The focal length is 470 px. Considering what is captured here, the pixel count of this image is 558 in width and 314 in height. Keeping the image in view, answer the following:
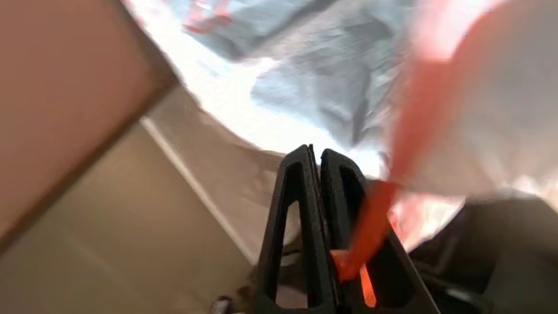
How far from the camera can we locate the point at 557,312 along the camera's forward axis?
0.524m

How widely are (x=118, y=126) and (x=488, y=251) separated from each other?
59.0 cm

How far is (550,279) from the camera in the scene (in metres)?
0.571

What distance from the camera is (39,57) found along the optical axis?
25.82 inches

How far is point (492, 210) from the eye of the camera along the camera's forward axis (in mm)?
623

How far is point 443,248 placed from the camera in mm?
584

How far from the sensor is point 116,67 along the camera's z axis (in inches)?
29.44

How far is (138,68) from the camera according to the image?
2.551 feet

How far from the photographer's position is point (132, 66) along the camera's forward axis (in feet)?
2.519

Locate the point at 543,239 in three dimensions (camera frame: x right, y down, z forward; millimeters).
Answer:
(350, 109, 607)

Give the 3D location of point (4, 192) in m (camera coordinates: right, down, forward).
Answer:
(-0.393, 0.052, 0.662)

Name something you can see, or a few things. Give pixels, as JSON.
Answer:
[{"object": "pink drawstring", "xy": [395, 165]}]

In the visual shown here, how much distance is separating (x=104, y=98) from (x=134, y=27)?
0.405 feet
